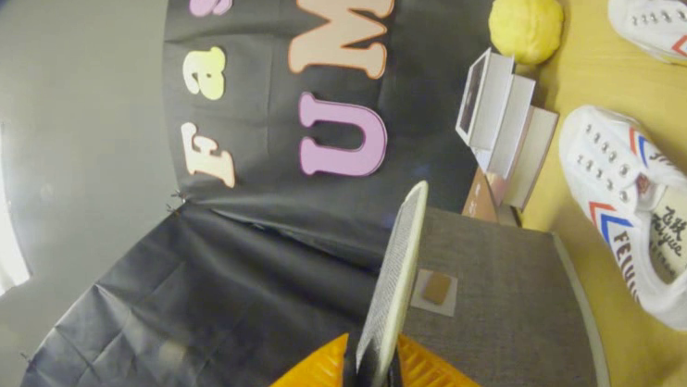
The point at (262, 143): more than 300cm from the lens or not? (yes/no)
No
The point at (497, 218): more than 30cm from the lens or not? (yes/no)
Yes
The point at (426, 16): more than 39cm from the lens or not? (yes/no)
Yes
